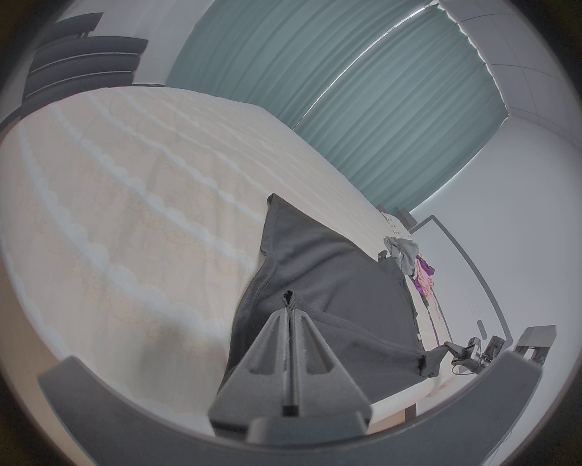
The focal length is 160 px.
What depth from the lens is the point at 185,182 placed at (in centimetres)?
16.9

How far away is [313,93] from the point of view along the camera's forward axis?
3.874 feet

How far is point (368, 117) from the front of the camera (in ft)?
4.042

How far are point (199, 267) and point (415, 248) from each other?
2.879ft

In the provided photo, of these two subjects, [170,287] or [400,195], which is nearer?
[170,287]

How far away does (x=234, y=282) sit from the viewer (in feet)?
0.469

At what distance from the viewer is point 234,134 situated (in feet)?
1.151

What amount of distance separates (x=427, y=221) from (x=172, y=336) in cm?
220.9

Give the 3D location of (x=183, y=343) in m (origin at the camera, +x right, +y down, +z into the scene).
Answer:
(-0.077, 0.079, 0.085)

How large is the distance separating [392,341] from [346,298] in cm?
16.5

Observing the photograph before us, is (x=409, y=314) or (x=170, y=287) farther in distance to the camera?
(x=409, y=314)

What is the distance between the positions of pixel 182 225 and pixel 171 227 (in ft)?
0.038

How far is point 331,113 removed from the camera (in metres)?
1.275

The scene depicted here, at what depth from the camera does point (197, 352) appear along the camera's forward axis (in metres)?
0.087

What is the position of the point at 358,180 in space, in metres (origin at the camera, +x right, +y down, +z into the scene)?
(0.774, -0.608, 1.651)

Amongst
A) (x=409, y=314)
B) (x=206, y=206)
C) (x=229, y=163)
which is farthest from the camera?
(x=409, y=314)

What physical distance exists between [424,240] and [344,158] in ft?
4.110

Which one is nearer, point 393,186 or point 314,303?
point 314,303

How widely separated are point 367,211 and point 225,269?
0.972 meters

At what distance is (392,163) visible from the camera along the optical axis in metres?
1.474

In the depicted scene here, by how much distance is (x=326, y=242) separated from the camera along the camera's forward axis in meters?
0.291

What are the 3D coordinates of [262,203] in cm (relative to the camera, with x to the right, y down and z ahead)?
(-4.6, -4.8, 24.8)

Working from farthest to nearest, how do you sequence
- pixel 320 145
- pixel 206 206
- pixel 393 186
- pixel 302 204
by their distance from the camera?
pixel 393 186 → pixel 320 145 → pixel 302 204 → pixel 206 206
